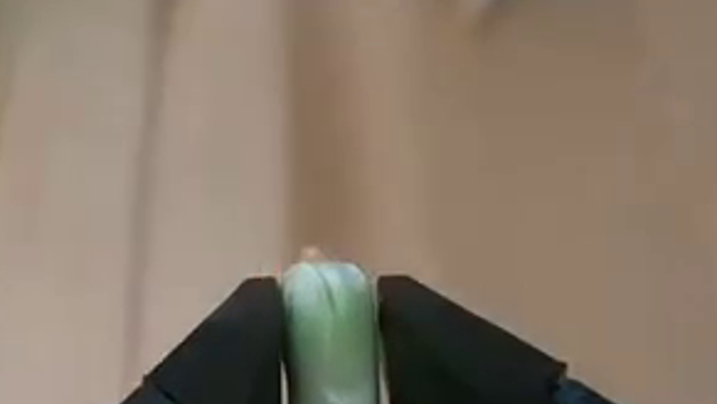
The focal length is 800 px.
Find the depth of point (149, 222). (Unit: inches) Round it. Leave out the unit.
9
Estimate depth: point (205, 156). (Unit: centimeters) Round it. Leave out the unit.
25
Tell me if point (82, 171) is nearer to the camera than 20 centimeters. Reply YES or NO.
NO
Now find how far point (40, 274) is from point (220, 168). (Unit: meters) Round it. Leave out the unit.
0.06
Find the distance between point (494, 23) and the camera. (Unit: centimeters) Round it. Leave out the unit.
29
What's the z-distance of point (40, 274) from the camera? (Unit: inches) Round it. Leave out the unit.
9
